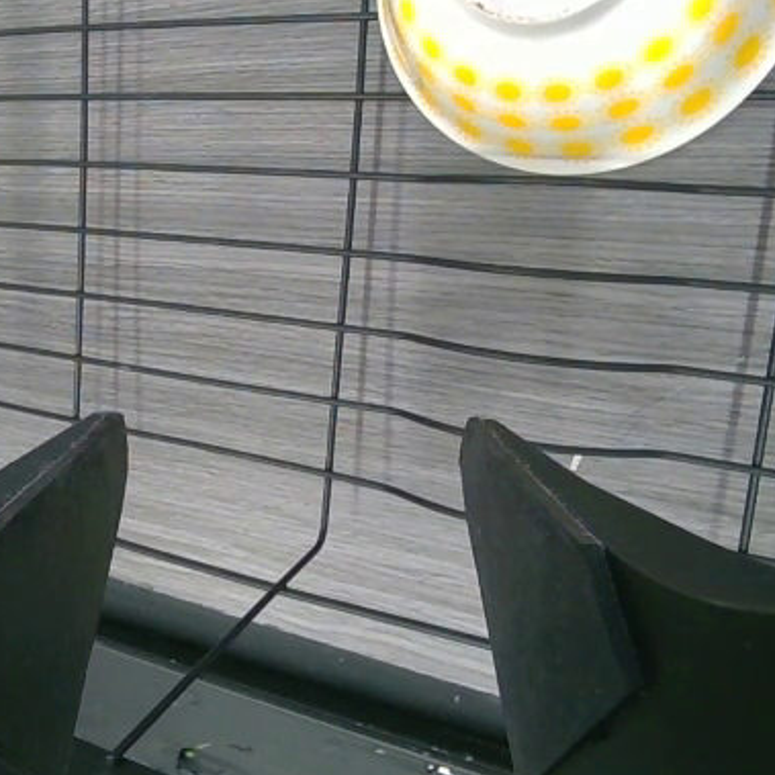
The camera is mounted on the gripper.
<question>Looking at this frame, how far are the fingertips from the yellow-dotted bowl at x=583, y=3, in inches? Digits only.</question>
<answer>4.9</answer>
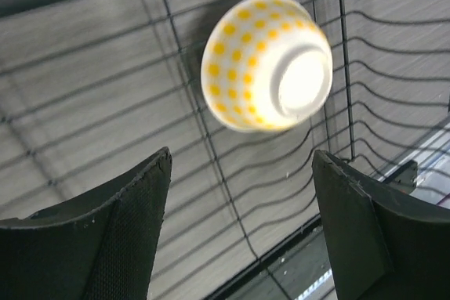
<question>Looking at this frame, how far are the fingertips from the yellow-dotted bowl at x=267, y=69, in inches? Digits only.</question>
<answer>3.3</answer>
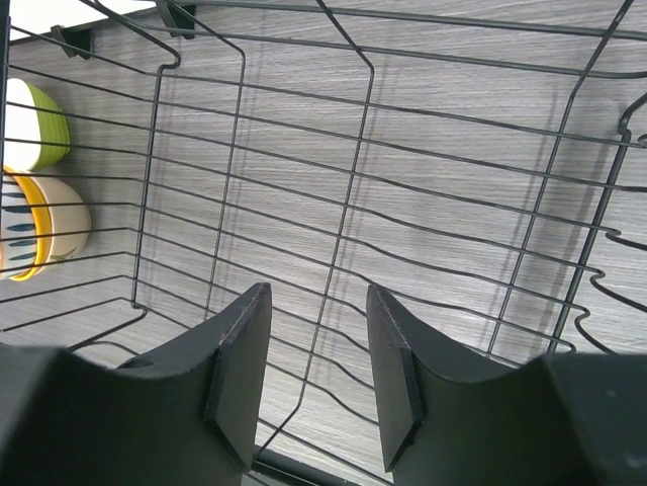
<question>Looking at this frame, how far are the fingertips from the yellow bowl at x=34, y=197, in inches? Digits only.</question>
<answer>14.7</answer>
